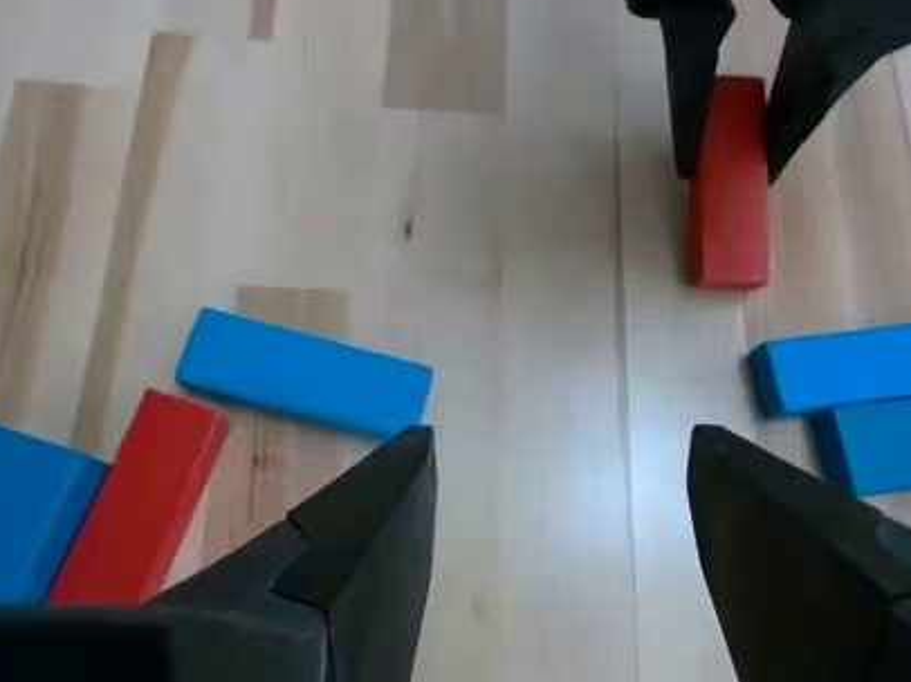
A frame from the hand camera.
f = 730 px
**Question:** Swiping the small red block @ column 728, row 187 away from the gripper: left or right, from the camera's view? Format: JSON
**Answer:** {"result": "right"}

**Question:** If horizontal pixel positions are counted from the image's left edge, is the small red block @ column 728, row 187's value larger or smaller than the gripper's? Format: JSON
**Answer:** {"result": "larger"}

